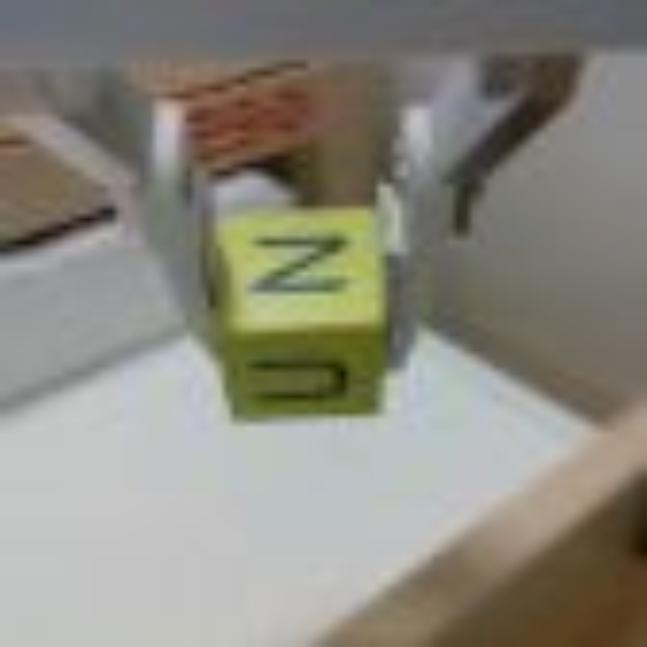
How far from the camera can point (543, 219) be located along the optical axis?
0.429 m

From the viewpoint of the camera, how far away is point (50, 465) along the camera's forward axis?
0.317m

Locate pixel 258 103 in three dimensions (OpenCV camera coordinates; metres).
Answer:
(-0.035, -0.106, 0.390)

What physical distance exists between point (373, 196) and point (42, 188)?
0.203 m

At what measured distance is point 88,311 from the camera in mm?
354

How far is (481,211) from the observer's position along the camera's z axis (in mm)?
461

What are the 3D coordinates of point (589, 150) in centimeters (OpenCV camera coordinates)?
(12.4, -8.4, 39.3)

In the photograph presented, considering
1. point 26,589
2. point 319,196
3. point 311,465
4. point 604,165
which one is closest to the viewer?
point 26,589

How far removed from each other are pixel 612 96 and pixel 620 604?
226 mm

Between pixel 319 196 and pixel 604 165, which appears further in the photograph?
pixel 319 196

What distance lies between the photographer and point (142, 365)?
14.50 inches

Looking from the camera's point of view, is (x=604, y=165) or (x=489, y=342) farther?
(x=489, y=342)

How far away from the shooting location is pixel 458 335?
0.514 metres

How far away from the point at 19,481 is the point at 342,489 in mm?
123

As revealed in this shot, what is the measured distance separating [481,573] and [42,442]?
7.78 inches

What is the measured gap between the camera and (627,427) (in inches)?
9.55

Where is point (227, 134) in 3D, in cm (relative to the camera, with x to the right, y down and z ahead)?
(-5.0, -9.1, 38.7)

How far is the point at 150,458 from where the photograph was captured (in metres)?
0.320

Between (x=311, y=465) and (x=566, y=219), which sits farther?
(x=566, y=219)

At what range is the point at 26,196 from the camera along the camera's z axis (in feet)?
1.091

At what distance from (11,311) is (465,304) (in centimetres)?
27.0

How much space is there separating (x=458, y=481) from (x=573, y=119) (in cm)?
19.3

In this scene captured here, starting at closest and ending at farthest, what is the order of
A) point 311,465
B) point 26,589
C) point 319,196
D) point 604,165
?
1. point 26,589
2. point 311,465
3. point 604,165
4. point 319,196
